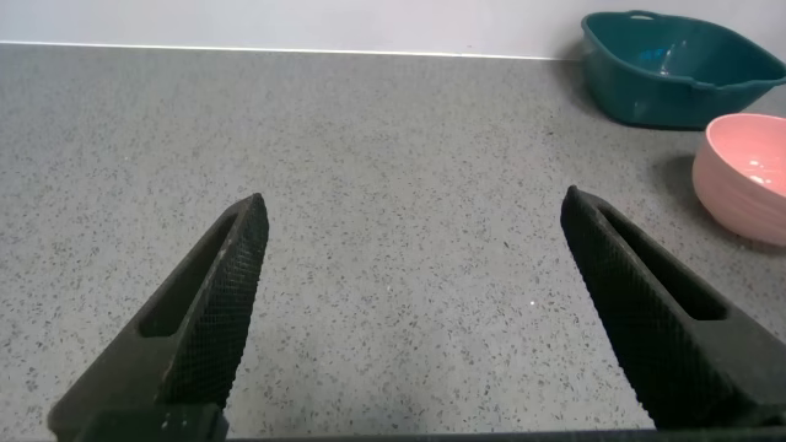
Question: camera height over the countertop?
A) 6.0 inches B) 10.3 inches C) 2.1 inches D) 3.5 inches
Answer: B

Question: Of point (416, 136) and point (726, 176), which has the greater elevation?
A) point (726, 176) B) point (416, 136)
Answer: A

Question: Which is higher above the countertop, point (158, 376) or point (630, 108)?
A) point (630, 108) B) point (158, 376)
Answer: B

